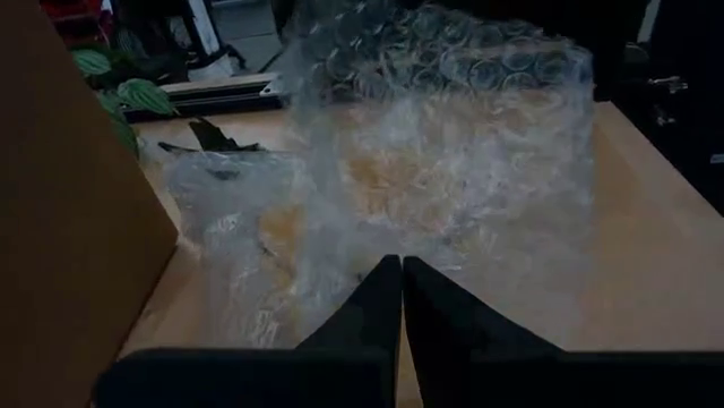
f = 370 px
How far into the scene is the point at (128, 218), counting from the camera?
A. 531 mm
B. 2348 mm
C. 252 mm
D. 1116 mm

C

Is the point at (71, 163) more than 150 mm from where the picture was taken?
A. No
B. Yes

B

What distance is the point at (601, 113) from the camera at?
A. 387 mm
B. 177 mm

A

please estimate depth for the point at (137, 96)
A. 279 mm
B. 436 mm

B

